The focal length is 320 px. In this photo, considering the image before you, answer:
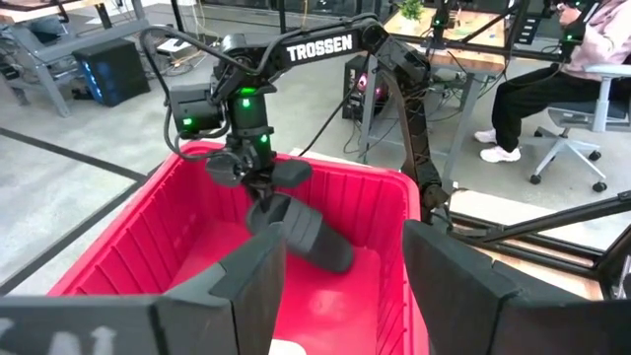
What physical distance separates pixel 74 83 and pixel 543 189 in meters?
3.997

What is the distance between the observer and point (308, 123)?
2673 millimetres

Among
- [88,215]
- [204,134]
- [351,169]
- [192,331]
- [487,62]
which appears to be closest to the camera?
[192,331]

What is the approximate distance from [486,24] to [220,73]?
1921 mm

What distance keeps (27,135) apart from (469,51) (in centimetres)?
327.7

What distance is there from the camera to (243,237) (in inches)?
26.82

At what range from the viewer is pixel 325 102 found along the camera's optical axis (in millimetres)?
2967

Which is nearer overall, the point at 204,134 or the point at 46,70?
the point at 204,134

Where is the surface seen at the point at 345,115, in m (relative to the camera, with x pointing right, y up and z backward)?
(0.235, 0.542, -2.677)

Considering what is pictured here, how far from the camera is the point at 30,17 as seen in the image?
2367 millimetres

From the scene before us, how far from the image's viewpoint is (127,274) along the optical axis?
470 mm

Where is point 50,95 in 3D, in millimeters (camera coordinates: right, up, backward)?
(-2275, 729, -2691)

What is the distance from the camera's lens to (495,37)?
1805 millimetres

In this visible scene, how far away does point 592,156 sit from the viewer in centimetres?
231.1

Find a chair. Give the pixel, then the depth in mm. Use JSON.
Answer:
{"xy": [602, 105], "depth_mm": 1860}

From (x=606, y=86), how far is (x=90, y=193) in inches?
125.92

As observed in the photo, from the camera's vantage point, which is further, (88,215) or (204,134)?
(88,215)

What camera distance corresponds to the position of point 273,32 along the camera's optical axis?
4.493 m
